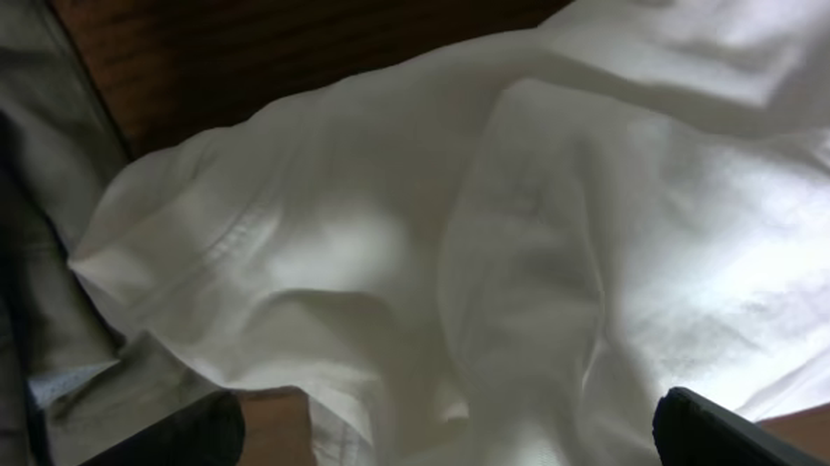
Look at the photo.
**Align with the white cloth at (x=508, y=235): left or right?**
right

**How far does the hand need to go straight ahead to be even with the white cloth at (x=508, y=235) (millimetres)?**
55 millimetres

